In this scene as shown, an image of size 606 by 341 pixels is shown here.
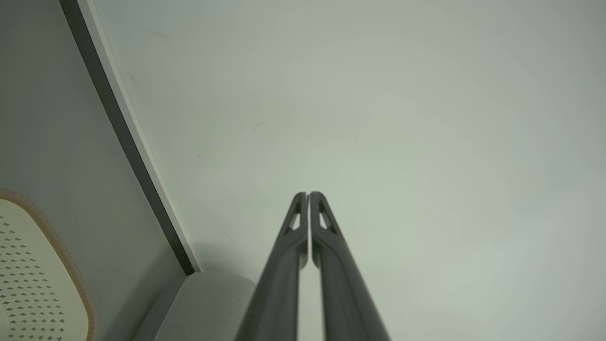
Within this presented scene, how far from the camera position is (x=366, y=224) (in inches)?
28.74

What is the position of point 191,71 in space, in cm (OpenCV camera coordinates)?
(-25.4, -24.7, 51.9)

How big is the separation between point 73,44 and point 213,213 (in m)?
0.526

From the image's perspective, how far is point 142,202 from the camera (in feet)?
2.233

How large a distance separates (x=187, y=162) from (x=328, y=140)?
15.46 inches

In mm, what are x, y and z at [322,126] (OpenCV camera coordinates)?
(48, -132, 575)

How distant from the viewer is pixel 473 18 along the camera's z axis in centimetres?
45.4

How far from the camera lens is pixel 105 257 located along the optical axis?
21.49 inches

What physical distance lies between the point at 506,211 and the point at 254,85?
0.802m

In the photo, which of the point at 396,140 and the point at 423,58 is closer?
the point at 423,58

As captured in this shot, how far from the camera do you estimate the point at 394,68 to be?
1.659 feet

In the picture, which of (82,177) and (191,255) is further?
(191,255)

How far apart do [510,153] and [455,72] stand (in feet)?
0.924

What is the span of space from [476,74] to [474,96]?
0.163ft

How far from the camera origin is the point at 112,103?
556 mm

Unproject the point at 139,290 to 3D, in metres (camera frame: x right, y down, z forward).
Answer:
(-0.472, 0.320, 0.646)

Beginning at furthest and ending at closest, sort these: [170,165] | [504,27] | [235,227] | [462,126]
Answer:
[235,227] > [170,165] > [462,126] > [504,27]

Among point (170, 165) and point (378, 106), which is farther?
point (170, 165)

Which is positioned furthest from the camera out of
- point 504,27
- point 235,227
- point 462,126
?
point 235,227

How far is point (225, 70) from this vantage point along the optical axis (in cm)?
51.6

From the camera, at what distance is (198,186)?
680mm

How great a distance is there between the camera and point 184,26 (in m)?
0.474

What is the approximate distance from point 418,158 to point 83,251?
83.2cm
